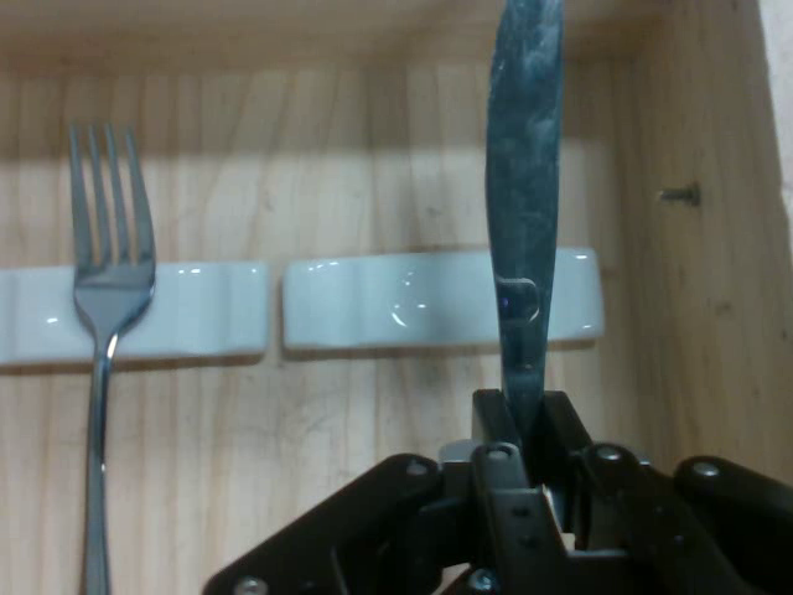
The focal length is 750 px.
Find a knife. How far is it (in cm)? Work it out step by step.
Pixel: (524, 104)
Opposite edges: (488, 217), (557, 219)
Apparent span = sqrt((557 - 488)^2 + (219 - 217)^2) = 69 px
Real span: about 1.6 cm
Depth = focal length * real span / apparent span = 750 * 1.6 / 69 = 17.4 cm
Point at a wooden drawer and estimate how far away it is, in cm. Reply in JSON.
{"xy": [306, 129], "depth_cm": 29.4}
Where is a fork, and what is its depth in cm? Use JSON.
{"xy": [114, 285], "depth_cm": 26.8}
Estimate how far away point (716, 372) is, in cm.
23.5
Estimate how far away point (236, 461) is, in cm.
27.0
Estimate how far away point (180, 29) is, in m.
0.272
